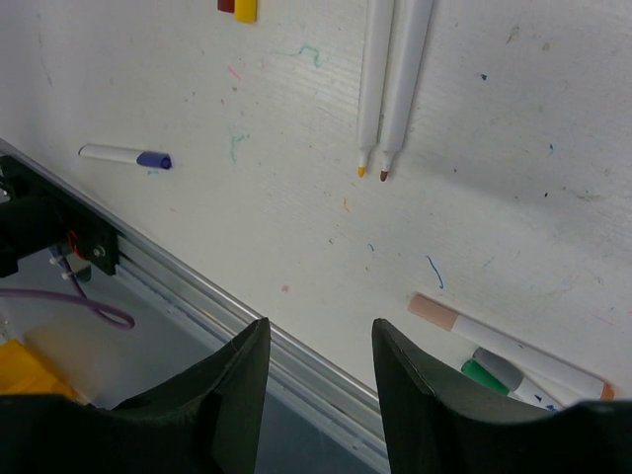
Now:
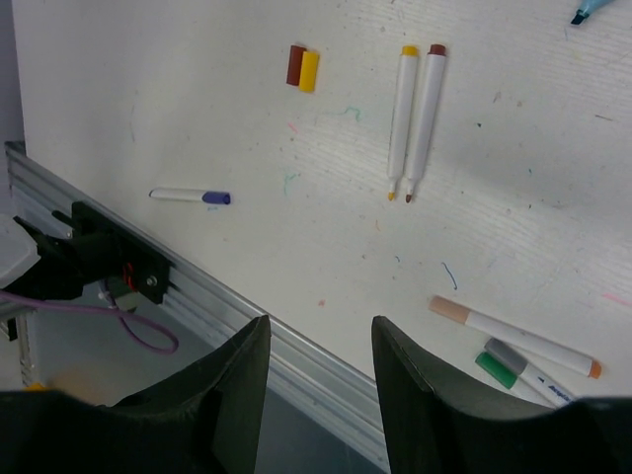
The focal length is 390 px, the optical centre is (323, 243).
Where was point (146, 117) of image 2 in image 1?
[58, 52]
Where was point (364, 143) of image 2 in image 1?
[327, 98]
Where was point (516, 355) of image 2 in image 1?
[512, 369]
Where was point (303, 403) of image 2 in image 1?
[273, 387]
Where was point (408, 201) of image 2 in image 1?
[383, 179]
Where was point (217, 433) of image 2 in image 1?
on the gripper
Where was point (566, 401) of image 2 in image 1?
hidden
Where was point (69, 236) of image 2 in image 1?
[7, 197]
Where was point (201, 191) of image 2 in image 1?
[137, 150]
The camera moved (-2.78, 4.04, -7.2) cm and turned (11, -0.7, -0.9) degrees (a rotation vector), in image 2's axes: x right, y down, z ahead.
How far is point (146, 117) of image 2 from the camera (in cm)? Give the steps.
In image 1: (58, 52)
Lens distortion: small
Without the rotation = (58, 52) rotated by (-11, 0.7, 0.9) degrees = (85, 135)
Parallax in x = 85 − 146 = -61 px
Pixels from centre = 85 − 323 = -238 px
Depth = (focal length × move right − pixels from centre × move ahead) / parallax = (390 × (-2.78) − (-238) × (-7.2)) / (-61) = (-1084.2 − 1713.6) / (-61) = -2797.8 / (-61) = 45.9 cm
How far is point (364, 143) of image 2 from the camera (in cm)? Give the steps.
In image 1: (327, 98)
Lens distortion: small
Without the rotation = (327, 98) rotated by (-11, 0.7, 0.9) degrees = (333, 179)
Parallax in y = 179 − 143 = 36 px
Pixels from centre = 179 − 243 = -64 px
Depth = (focal length × move down − pixels from centre × move ahead) / parallax = (390 × 4.04 − (-64) × (-7.2)) / 36 = (1575.6 − 460.8) / 36 = 1114.8 / 36 = 31.0 cm
